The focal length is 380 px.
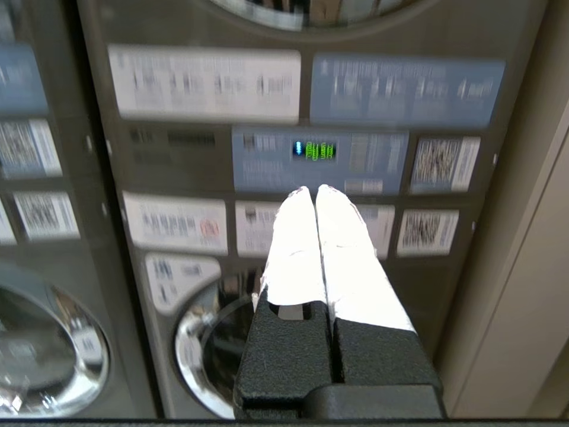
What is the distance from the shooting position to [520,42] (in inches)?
21.62

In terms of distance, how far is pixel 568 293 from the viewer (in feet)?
2.50

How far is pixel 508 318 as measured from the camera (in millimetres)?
801

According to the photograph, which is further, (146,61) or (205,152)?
(205,152)

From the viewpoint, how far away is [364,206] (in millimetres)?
671

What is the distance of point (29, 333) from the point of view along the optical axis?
2.880 ft

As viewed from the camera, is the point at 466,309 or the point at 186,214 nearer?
the point at 186,214

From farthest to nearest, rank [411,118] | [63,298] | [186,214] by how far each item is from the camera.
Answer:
[63,298] → [186,214] → [411,118]

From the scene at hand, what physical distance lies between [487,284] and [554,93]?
382mm

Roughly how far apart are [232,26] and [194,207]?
30.2 cm

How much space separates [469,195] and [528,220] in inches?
4.82

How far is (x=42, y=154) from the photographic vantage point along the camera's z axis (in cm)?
66.2

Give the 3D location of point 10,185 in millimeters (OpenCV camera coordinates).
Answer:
(-489, -50, 683)

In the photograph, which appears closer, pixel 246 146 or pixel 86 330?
pixel 246 146

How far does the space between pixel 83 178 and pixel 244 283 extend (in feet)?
1.17

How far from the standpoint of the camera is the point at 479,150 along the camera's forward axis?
2.079 feet

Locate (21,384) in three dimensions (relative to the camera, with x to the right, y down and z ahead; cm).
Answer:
(-66.1, 42.9, 95.7)

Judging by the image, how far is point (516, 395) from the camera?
0.92m

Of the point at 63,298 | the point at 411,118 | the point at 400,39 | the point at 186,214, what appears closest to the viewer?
the point at 400,39

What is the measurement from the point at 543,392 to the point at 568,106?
0.70 meters

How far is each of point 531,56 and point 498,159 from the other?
0.17 meters

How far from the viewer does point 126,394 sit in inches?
39.22

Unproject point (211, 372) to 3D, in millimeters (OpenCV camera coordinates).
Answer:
(-172, 371, 904)
